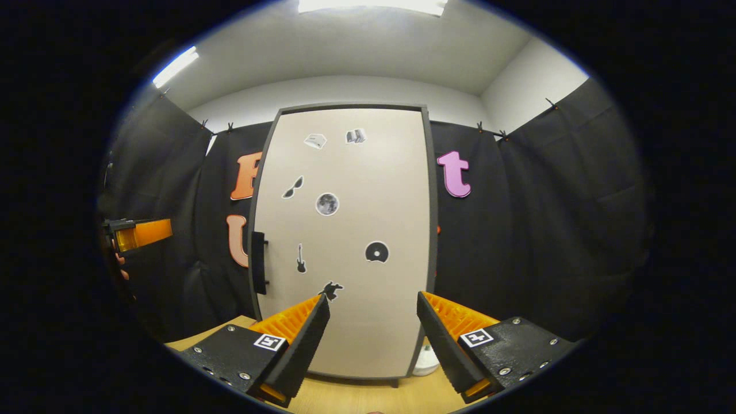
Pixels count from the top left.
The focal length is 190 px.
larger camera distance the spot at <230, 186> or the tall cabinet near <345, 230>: the spot at <230, 186>
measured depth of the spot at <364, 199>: 377 millimeters
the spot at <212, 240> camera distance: 655 millimeters
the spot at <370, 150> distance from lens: 392 millimeters
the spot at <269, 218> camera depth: 359 millimeters
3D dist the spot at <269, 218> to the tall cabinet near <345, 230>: 170 millimeters
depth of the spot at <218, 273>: 666 millimeters
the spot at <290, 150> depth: 384 millimeters
